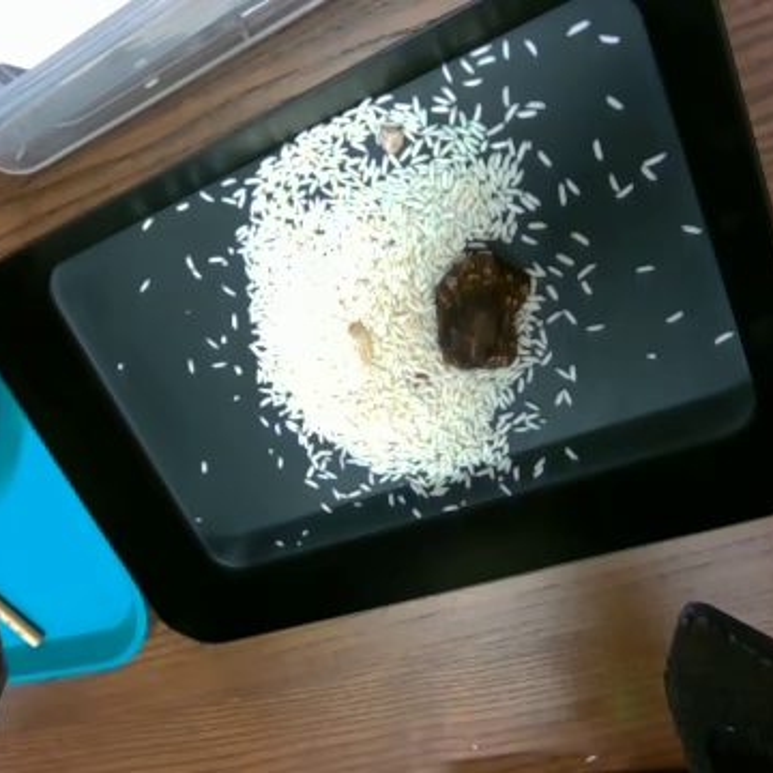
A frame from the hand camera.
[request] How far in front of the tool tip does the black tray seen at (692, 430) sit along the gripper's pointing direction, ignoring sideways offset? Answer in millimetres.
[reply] Roughly 164 millimetres ahead of the tips.
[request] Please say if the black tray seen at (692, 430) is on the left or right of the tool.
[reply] Going by the photo, right.
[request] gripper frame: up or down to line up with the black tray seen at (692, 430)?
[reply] Move the gripper down.
